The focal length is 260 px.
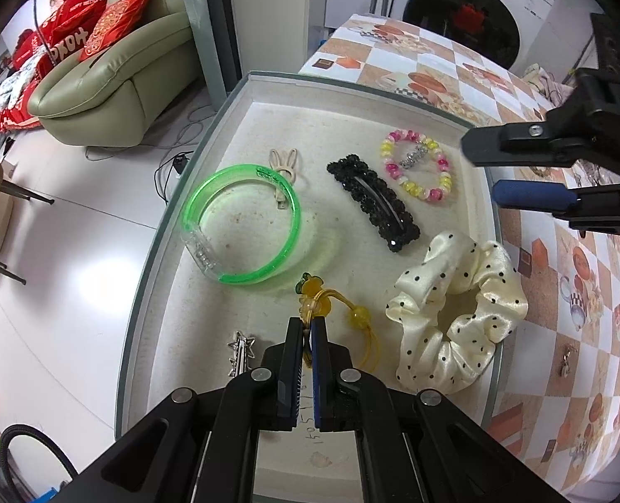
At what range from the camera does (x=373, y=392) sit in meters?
0.061

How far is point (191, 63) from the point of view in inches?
28.82

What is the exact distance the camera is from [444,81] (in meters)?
0.355

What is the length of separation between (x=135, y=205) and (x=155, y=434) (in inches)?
42.26

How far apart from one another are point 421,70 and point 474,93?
119 mm

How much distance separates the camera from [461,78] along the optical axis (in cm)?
36.9

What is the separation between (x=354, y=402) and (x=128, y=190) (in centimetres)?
117.0

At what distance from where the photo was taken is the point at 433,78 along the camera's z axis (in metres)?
0.351

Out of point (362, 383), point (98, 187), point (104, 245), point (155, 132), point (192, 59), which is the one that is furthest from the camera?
point (155, 132)

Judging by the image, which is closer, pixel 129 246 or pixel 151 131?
pixel 129 246

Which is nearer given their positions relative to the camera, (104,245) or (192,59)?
(192,59)

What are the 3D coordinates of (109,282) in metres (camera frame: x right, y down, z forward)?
(-0.760, 0.113, 0.748)

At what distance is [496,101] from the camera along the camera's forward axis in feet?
1.178

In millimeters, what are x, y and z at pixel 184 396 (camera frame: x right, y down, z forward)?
(-34, 39, 55)

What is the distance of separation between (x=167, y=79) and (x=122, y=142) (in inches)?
11.54

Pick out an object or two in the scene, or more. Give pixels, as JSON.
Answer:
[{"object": "thin yellow cord", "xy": [306, 340]}]

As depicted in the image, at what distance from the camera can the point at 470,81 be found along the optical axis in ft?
1.215

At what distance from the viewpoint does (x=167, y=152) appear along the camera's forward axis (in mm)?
937
